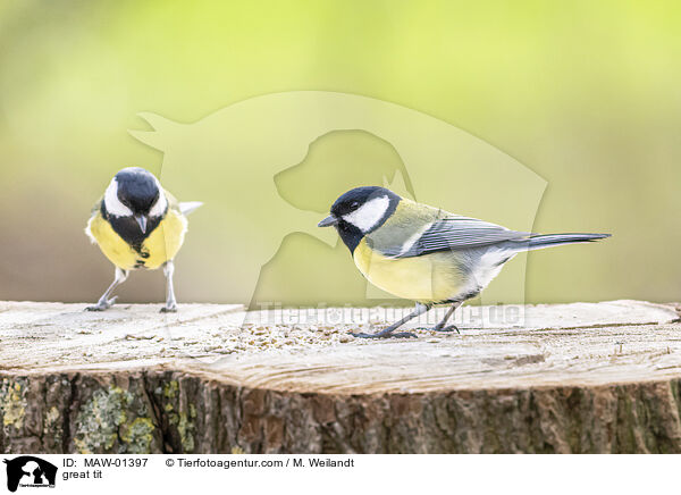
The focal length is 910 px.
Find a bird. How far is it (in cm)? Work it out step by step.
Location: (427, 250)
Opposite edges: (318, 225), (608, 236)
Apparent span = √((608 − 318)² + (236 − 225)²) = 290 px
Actual span ≈ 13.5 cm
Distance = focal length × actual span / apparent span = 910 × 13.5 / 290 = 42.4 cm
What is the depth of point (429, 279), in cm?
41.7
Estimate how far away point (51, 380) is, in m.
0.344
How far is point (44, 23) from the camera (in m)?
0.556
